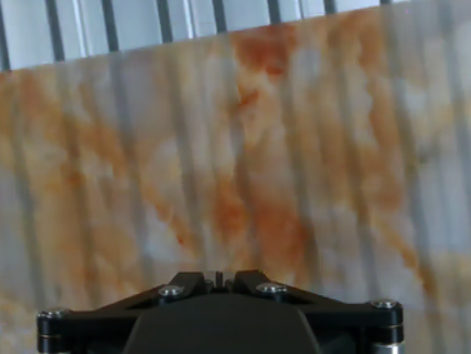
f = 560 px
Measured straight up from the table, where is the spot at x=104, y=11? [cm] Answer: It's 0.0 cm up.
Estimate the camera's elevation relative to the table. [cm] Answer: The camera is at 40.6 cm.
